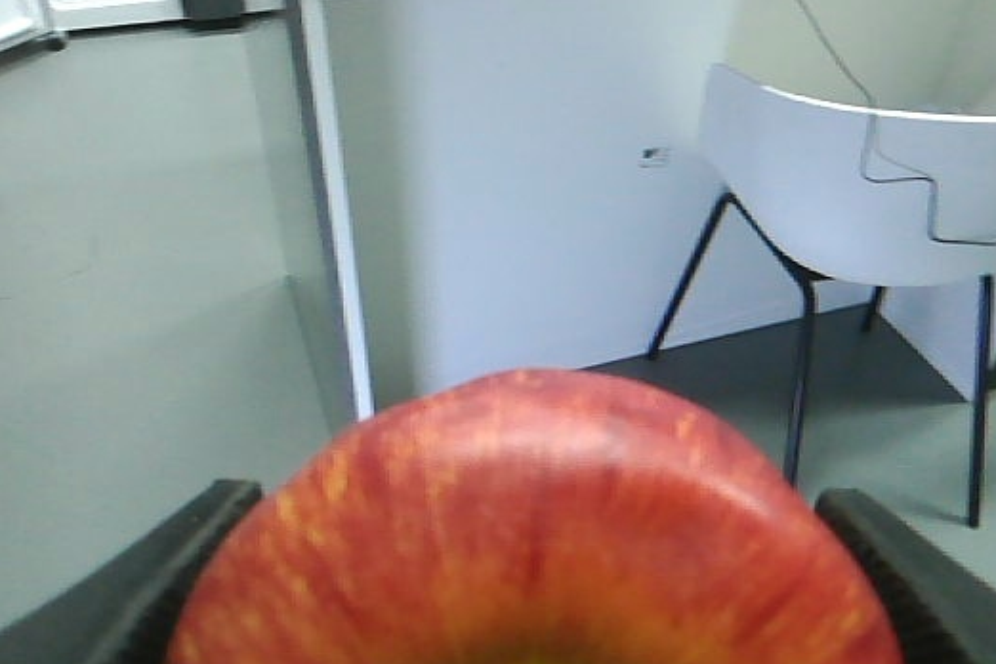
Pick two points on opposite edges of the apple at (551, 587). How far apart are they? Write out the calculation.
Actual span ≈ 6.6 cm
Endpoints: (193, 587), (871, 587)
Span in the image = 871 - 193 = 678 px
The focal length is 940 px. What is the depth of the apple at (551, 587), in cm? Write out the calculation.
Distance from the camera = focal length · actual span / span in the image = 940 · 6.6 / 678 = 9.2 cm
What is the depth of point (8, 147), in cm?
240.7
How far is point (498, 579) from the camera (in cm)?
8.5
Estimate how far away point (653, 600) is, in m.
0.085
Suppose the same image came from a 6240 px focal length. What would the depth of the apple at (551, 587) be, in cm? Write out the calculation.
Distance from the camera = focal length · actual span / span in the image = 6240 · 6.6 / 678 = 60.7 cm
